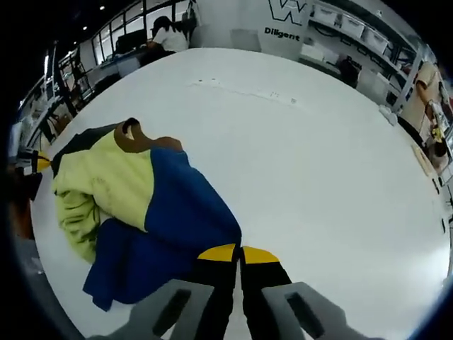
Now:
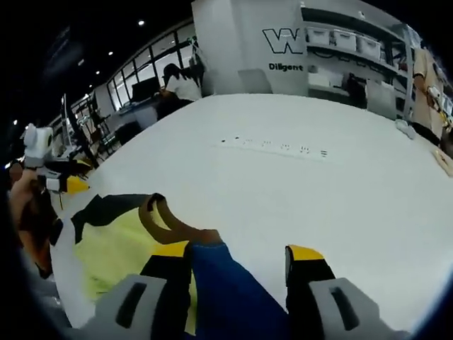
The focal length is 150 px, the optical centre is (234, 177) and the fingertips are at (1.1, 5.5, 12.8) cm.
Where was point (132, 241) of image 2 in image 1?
[106, 157]
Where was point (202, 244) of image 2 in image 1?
[165, 147]
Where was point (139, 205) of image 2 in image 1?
[115, 127]
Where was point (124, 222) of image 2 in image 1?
[100, 145]
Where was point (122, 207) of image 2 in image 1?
[100, 135]
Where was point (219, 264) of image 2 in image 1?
[177, 167]
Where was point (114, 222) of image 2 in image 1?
[91, 147]
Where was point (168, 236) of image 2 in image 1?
[138, 147]
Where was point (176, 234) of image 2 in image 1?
[145, 144]
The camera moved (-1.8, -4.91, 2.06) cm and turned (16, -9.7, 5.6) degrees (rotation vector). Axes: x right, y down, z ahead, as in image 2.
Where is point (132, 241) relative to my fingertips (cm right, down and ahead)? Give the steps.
Match in image 1: (106, 157)
Lens distortion: too large to triangulate
Depth by eye ≈ 16.6 cm
Right of the camera ≈ -14.9 cm
Down from the camera ≈ 9.2 cm
Offset = (right, down, depth) - fingertips = (-14.9, 9.2, 16.6) - (1.1, 5.5, 12.8) = (-16.0, 3.7, 3.8) cm
Between the fingers? no
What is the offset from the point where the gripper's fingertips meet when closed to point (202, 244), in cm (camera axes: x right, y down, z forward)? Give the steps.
Match in image 1: (165, 147)
Lens distortion: too large to triangulate
Depth by eye ≈ 15.4 cm
Right of the camera ≈ -3.6 cm
Down from the camera ≈ 7.4 cm
Offset = (right, down, depth) - fingertips = (-3.6, 7.4, 15.4) - (1.1, 5.5, 12.8) = (-4.7, 1.9, 2.6) cm
Between the fingers? no
